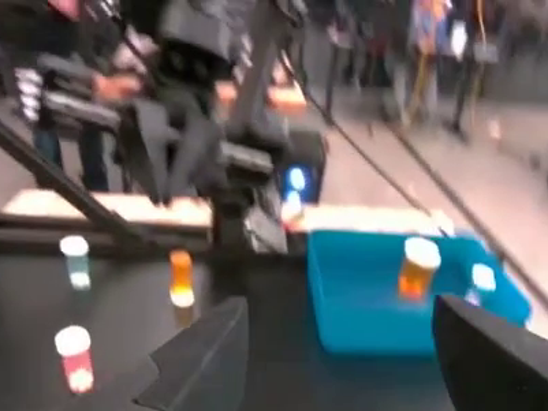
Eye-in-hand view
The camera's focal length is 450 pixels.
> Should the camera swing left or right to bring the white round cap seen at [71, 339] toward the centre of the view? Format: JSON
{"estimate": "left"}
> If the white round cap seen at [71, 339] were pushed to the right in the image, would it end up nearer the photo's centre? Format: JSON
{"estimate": "yes"}
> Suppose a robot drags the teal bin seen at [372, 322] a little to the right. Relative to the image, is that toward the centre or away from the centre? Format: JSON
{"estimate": "away from the centre"}
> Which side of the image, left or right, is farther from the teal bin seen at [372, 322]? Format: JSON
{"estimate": "left"}
